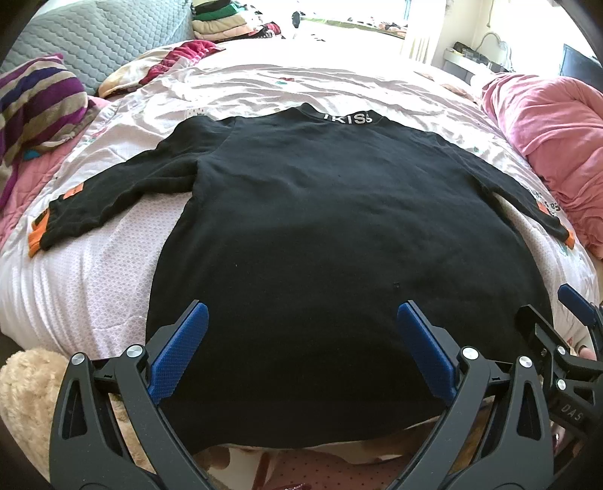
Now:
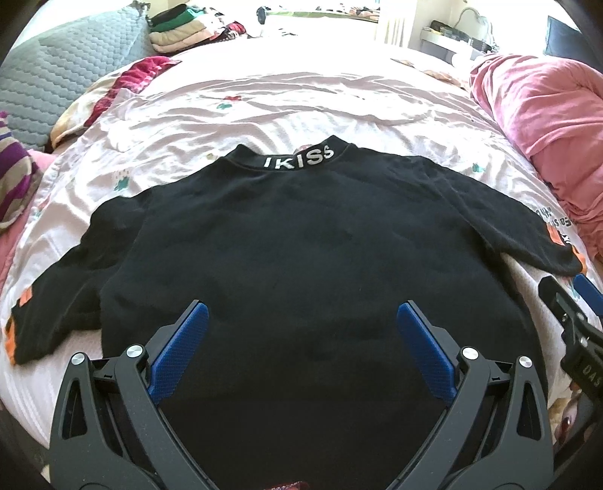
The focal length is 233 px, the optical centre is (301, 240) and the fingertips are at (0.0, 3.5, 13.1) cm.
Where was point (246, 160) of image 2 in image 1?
[311, 113]
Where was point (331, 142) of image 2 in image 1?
[369, 113]
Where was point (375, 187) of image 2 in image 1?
[402, 143]
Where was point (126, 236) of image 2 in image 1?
[216, 138]
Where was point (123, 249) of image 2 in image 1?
[214, 144]
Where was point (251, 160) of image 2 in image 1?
[314, 113]
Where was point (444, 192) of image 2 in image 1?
[450, 154]
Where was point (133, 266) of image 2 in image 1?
[224, 153]
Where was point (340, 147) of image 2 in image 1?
[376, 117]
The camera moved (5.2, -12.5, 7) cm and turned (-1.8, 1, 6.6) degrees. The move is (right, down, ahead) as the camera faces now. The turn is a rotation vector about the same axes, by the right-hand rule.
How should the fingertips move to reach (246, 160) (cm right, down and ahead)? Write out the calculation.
Match in image 1: (311, 113)
Lens distortion: too large to triangulate
Depth ≈ 26.9 cm
Right of the camera ≈ -6.7 cm
Down from the camera ≈ -9.8 cm
Offset = (right, down, depth) - fingertips = (-6.7, -9.8, 26.9) - (0.0, 3.5, 13.1) = (-6.7, -13.3, 13.8) cm
If I closed now, would that point be between the fingertips? no
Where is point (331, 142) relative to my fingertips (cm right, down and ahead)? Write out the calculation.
Match in image 1: (369, 113)
Lens distortion: too large to triangulate
Depth ≈ 29.3 cm
Right of the camera ≈ 4.0 cm
Down from the camera ≈ -13.2 cm
Offset = (right, down, depth) - fingertips = (4.0, -13.2, 29.3) - (0.0, 3.5, 13.1) = (4.0, -16.7, 16.2) cm
If I closed now, would that point be between the fingertips? no
